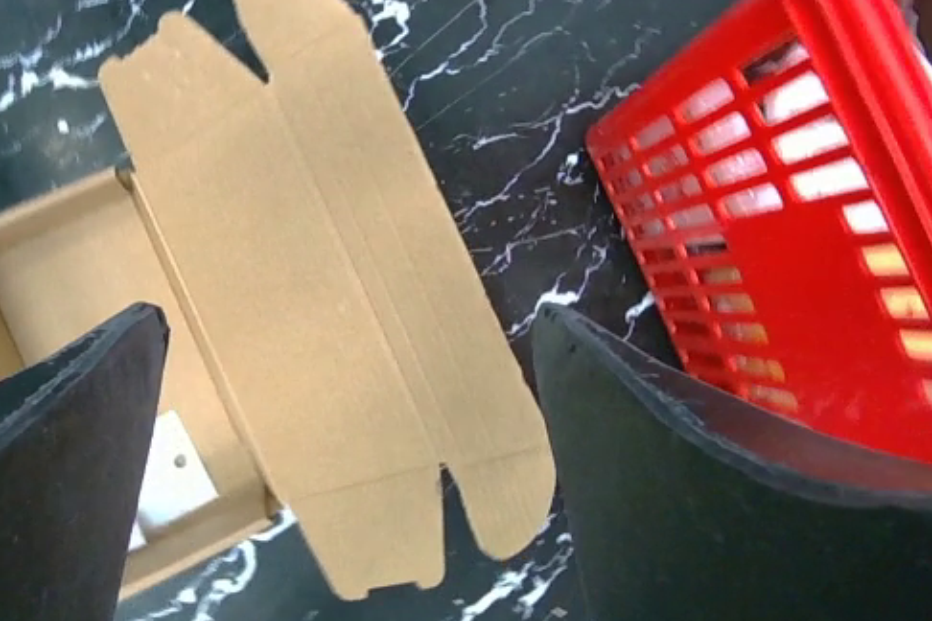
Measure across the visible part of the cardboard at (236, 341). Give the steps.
Physical size ≈ 25.8 cm
Opposite edges: (109, 63), (353, 597)
Size in the image = √((353 - 109)² + (597 - 63)²) = 587 px
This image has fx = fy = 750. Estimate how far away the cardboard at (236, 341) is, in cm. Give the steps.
Depth = focal length · physical size / size in the image = 750 · 25.8 / 587 = 33.0 cm
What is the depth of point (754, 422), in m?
0.085
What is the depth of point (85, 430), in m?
0.103
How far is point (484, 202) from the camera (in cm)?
43.3
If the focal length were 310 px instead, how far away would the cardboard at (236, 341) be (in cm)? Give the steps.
Depth = focal length · physical size / size in the image = 310 · 25.8 / 587 = 13.6 cm
